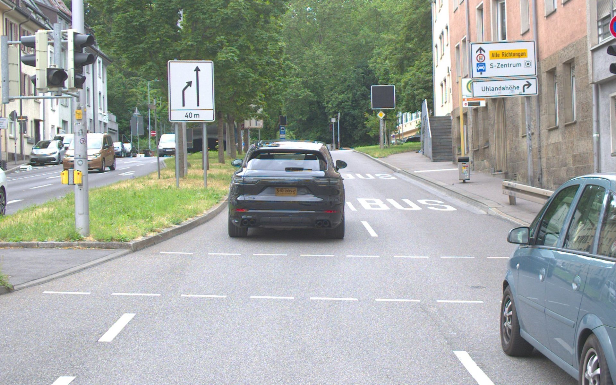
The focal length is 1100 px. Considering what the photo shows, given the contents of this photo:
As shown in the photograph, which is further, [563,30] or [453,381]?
[563,30]

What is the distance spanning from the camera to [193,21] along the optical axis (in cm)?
3474

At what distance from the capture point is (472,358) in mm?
9153

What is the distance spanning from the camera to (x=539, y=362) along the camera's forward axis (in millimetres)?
8584

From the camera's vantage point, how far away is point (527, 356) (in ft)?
28.4

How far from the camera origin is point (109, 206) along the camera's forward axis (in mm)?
20898

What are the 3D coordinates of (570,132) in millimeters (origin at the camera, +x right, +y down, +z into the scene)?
(6750, -1430, 27990)

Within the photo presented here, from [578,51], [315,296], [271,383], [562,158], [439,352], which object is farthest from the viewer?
[562,158]

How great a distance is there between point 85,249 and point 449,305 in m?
6.30

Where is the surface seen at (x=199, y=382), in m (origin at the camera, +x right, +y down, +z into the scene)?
(-0.77, 1.40, 7.99)

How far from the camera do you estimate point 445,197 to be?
30.3 meters

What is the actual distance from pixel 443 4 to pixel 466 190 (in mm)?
40815

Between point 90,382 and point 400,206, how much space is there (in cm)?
1922

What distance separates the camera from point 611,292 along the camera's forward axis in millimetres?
6444

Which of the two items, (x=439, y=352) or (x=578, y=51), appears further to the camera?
(x=578, y=51)

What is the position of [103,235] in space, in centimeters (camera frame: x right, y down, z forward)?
(-312, 71, 1693)

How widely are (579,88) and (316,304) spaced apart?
1752cm

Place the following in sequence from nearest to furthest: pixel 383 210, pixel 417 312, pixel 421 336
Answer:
pixel 421 336
pixel 417 312
pixel 383 210

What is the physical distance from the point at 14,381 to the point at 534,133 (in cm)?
2685

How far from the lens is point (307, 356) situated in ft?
29.8

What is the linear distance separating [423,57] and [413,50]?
899 millimetres

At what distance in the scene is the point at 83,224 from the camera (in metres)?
18.0

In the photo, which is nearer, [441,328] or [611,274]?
[611,274]
